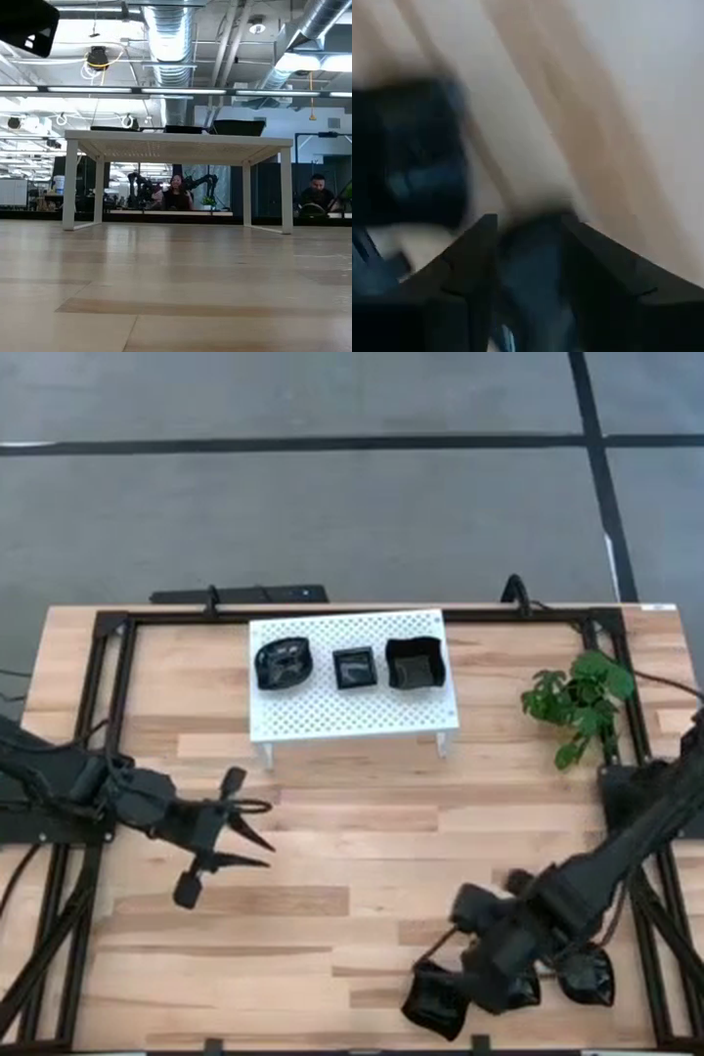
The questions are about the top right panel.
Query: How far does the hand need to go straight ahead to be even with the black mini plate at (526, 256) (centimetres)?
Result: 6.4 cm
